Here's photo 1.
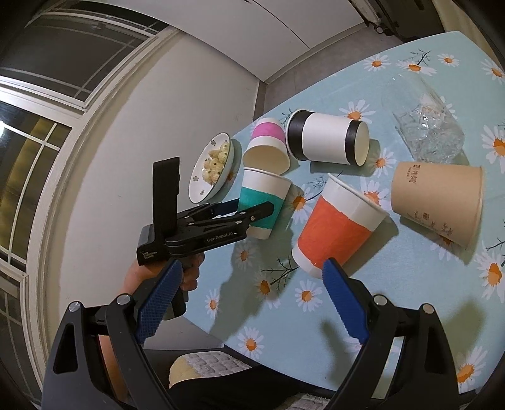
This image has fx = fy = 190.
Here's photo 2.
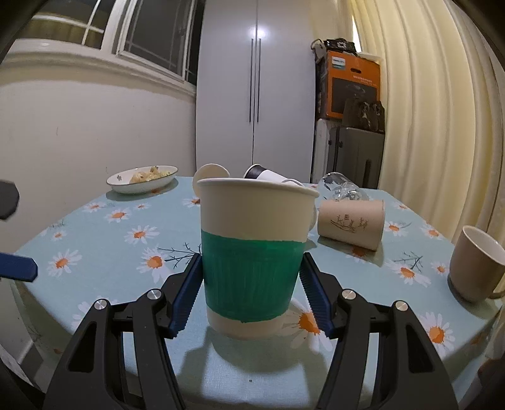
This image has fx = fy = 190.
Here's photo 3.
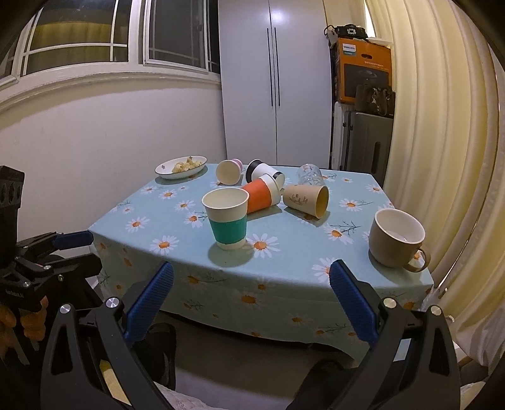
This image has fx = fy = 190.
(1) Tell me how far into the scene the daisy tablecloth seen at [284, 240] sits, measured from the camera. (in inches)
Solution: 13.7 inches
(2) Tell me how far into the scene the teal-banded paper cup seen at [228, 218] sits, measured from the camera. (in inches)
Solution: 11.5 inches
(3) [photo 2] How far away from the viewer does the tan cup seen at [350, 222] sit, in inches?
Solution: 8.4 inches
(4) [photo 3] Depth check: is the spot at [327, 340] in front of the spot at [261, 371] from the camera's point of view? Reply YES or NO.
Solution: YES
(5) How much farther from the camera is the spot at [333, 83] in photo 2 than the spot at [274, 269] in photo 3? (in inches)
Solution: 29.9 inches
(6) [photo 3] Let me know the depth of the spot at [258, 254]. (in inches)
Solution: 12.7 inches
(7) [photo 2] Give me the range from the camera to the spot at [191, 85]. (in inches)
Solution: 53.2 inches
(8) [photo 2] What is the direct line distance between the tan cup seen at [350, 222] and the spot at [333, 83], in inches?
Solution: 51.8 inches
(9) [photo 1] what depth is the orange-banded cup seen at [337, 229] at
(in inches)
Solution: 6.1 inches
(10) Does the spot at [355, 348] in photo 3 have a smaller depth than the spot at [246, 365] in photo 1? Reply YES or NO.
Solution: YES
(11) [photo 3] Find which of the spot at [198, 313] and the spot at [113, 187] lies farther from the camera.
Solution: The spot at [113, 187]
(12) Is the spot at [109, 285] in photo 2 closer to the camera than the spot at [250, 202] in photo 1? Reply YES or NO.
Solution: YES
